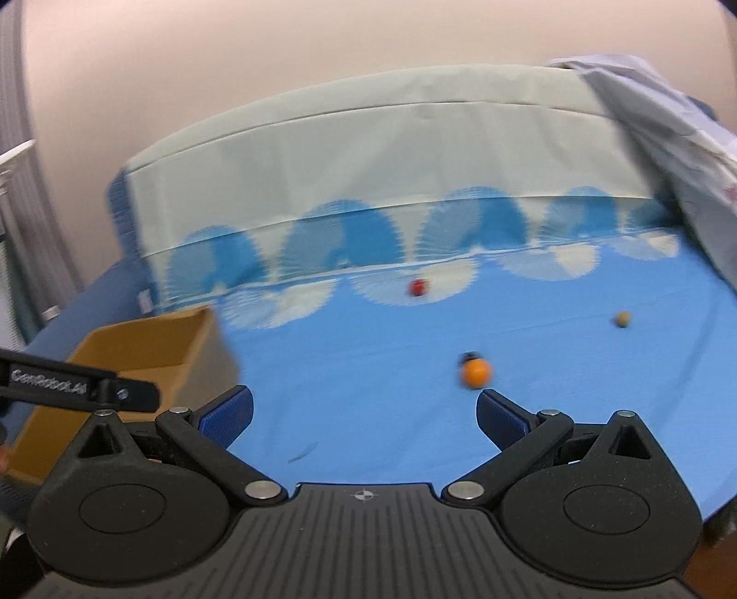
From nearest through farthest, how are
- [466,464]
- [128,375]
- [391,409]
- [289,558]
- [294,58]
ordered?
[289,558] < [466,464] < [391,409] < [128,375] < [294,58]

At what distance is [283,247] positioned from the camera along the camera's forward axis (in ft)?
2.385

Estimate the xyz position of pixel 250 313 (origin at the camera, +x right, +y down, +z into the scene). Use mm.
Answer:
(-243, 9, 702)

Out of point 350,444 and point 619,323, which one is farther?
point 619,323

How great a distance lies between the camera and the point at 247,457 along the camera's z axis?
40.5cm

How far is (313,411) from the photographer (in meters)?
0.459

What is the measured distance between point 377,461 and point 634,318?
19.29 inches

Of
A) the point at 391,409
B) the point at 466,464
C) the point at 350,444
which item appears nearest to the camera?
the point at 466,464

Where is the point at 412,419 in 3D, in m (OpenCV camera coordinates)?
(0.060, 0.139, 0.417)

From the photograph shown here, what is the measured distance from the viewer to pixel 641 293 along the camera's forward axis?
0.509m

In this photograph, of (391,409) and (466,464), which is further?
(391,409)

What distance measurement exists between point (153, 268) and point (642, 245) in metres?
1.203

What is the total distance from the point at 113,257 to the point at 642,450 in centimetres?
128.5

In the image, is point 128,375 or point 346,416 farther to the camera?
point 128,375

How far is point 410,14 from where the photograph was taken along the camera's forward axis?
613mm

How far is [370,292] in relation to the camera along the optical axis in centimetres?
68.9

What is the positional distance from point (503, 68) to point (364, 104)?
13.34 inches

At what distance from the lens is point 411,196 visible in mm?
699

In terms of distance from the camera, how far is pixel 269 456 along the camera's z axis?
0.402 m

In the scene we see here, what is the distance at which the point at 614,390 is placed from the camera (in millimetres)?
367

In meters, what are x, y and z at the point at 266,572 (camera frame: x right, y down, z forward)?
(-0.014, 0.037, 0.037)

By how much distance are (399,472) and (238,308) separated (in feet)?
1.717

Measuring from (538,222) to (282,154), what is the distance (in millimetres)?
590
